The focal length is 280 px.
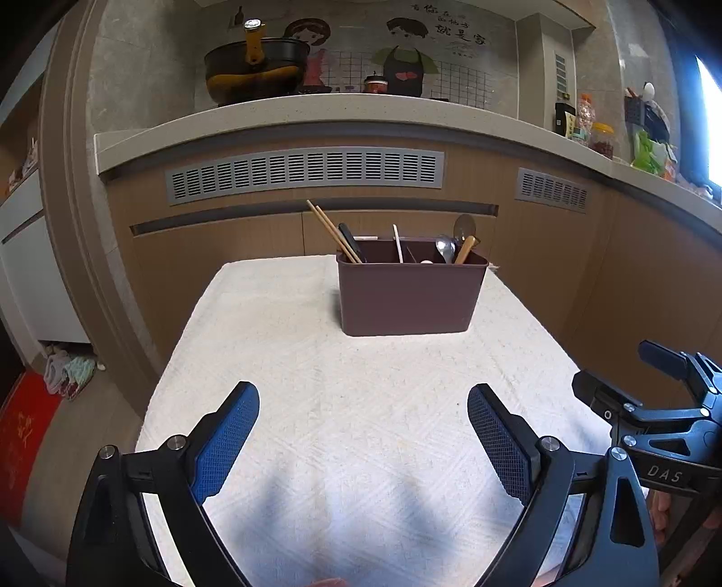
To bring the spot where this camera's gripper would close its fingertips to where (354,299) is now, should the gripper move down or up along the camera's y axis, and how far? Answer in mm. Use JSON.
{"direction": "up", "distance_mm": 42}

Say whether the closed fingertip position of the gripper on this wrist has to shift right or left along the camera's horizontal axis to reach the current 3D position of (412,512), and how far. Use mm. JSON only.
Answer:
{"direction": "right", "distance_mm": 41}

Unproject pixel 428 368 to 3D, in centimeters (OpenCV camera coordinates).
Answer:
(7.8, 7.4, 31.3)

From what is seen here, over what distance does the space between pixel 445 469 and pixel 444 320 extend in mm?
197

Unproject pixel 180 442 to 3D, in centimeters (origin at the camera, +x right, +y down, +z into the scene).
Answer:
(-5.8, 4.4, 6.7)

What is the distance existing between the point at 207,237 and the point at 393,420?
0.530m

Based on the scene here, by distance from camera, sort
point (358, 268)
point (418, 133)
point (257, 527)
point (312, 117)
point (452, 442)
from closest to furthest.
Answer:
point (257, 527) → point (452, 442) → point (358, 268) → point (312, 117) → point (418, 133)

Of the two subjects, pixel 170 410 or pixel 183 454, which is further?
pixel 170 410

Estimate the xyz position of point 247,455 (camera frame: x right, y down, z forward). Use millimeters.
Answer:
(-104, 136, 212)

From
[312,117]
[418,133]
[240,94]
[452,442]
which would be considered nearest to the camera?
[452,442]

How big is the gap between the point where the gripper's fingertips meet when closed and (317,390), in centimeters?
17.0

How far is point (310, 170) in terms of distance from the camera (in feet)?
1.594

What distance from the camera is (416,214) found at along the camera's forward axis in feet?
1.833

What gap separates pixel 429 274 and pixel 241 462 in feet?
0.913

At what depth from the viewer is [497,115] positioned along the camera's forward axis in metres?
0.419

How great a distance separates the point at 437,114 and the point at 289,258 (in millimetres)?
420

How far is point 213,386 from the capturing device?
0.906 feet

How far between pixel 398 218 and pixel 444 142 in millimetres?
192

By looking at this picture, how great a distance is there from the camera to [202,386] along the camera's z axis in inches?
10.76

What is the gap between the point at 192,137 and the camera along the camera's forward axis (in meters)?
0.389

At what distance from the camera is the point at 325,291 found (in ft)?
1.488

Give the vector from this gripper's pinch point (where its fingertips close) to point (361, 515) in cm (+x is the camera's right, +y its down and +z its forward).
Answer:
(0.0, 13.0, 4.2)

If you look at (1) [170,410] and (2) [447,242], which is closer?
(1) [170,410]

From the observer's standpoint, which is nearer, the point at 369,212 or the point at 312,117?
the point at 312,117

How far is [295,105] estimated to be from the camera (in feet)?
1.284

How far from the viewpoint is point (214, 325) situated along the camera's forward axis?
0.366m

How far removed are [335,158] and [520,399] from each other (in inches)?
19.66
